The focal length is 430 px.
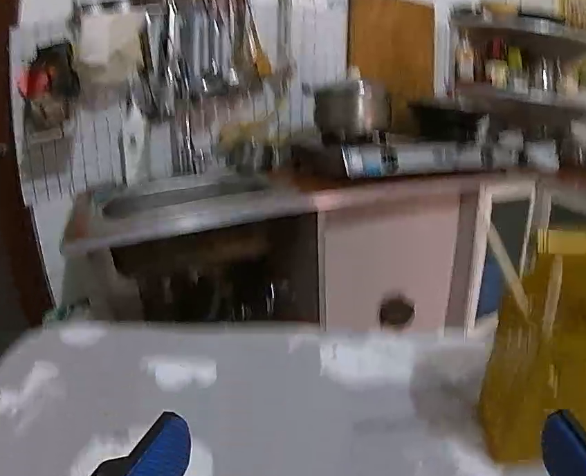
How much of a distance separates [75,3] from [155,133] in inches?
21.59

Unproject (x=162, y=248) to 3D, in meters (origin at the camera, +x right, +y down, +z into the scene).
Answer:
(-0.316, 0.018, 1.005)

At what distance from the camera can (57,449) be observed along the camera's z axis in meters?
0.29

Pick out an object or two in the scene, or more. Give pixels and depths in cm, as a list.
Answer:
- grey patterned table (252,409): 35.0 cm
- sink (176,197): 111.7 cm
- yellow slotted utensil holder (578,380): 23.1 cm
- steel pot (350,107): 124.0 cm

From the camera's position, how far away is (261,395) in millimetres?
367

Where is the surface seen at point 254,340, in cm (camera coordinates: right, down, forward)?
(-4.3, 10.8, 44.9)

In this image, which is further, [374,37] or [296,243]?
[374,37]

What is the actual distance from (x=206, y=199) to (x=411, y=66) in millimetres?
1135

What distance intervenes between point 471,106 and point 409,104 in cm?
22.3

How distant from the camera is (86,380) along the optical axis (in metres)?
0.38

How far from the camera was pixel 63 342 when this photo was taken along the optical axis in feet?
1.45

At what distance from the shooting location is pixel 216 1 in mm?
1275

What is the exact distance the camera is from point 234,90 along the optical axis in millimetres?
1387

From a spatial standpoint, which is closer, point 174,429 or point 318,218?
point 174,429

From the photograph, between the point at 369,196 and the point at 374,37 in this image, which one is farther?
the point at 374,37

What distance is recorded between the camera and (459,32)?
1.74 m

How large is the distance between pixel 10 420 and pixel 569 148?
211.6cm

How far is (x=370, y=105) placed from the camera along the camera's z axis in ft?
4.07
